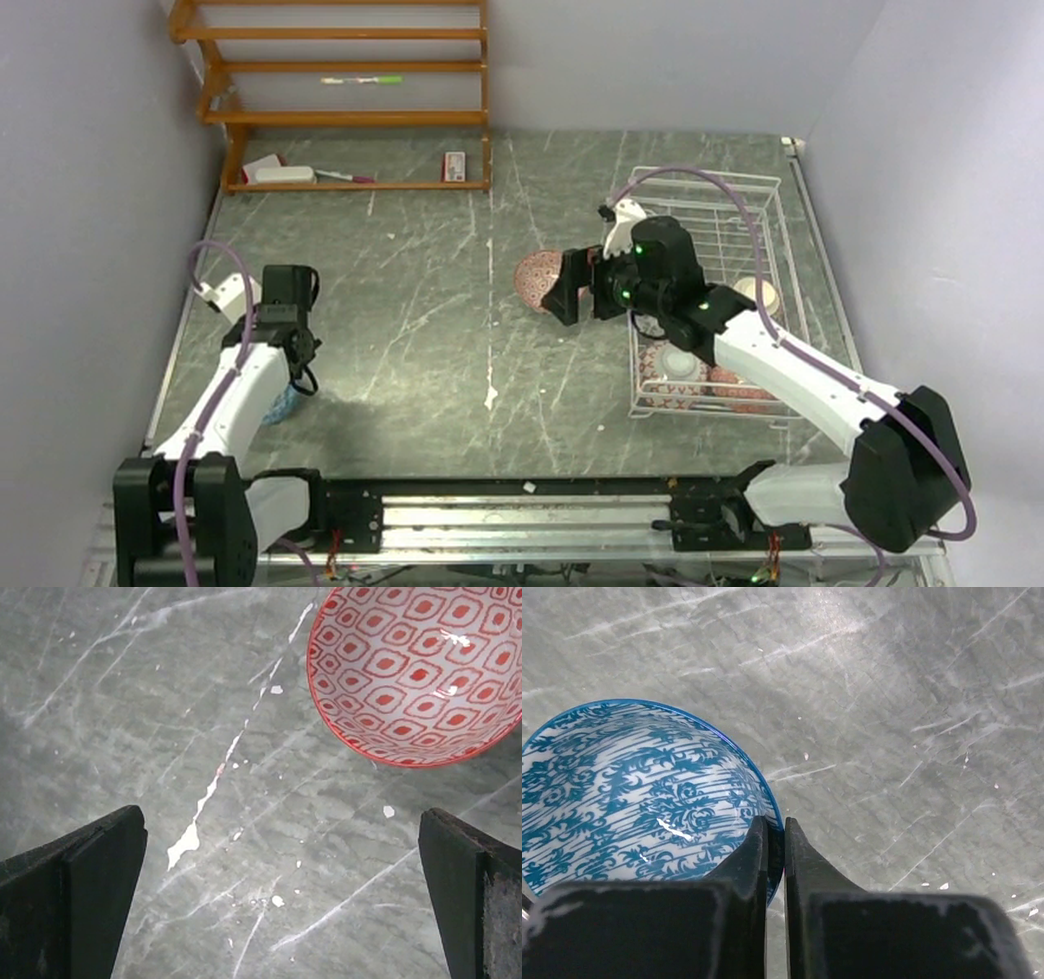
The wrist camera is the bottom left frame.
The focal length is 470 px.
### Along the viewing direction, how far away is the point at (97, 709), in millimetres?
~390 mm.

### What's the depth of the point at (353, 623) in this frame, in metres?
~0.261 m.

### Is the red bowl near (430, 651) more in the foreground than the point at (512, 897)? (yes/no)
No.

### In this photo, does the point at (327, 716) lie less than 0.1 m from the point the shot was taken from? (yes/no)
No.

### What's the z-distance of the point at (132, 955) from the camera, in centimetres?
~36.2 cm.

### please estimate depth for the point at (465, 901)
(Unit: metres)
~0.110 m.

